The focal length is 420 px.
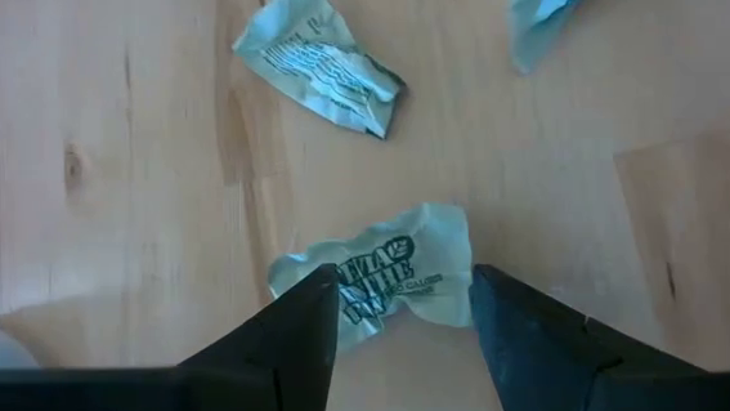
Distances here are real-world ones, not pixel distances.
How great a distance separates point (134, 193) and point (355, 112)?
7.9cm

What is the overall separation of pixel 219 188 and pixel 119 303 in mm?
51

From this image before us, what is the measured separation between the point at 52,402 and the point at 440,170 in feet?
0.300

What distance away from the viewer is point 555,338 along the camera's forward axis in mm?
67

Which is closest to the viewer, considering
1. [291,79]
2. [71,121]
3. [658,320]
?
[658,320]

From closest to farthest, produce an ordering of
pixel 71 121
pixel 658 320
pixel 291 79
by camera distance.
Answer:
pixel 658 320
pixel 291 79
pixel 71 121

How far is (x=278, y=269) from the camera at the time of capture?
119mm

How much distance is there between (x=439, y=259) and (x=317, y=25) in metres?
0.073

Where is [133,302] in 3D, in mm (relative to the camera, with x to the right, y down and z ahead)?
(-74, 31, 132)

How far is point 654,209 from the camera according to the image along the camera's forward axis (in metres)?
0.095

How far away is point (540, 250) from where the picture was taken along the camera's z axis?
0.101 meters

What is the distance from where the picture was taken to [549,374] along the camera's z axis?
69 millimetres

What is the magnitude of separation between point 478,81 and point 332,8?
0.152 ft

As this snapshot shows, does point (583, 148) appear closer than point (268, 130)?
Yes

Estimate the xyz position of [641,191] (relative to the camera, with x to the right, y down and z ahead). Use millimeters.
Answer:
(65, -3, 96)

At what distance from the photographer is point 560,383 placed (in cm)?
6.6

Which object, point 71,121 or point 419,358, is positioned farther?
point 71,121

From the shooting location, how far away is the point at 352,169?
4.58 inches

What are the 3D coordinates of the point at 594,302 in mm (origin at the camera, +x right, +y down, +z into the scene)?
(54, 23, 97)

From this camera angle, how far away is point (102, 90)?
0.144 meters

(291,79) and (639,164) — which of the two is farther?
(291,79)

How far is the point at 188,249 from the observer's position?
0.129 m

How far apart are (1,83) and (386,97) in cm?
15.2
